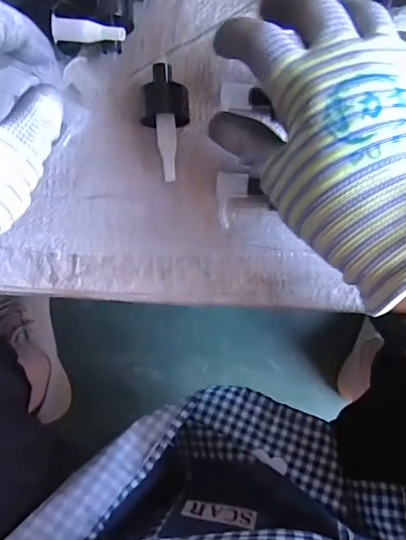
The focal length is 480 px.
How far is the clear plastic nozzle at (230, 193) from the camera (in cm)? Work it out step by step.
Edges: (231, 172), (228, 228)
True size ≈ 3.7 cm
Apparent size = √((231 − 228)² + (228 − 172)²) = 56 px
Depth = focal length × true size / apparent size = 480 × 3.7 / 56 = 31.7 cm
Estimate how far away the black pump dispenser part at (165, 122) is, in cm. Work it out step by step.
Edges: (171, 67), (163, 177)
True size ≈ 7.1 cm
Apparent size = √((171 − 163)² + (177 − 67)²) = 110 px
Depth = focal length × true size / apparent size = 480 × 7.1 / 110 = 31.0 cm
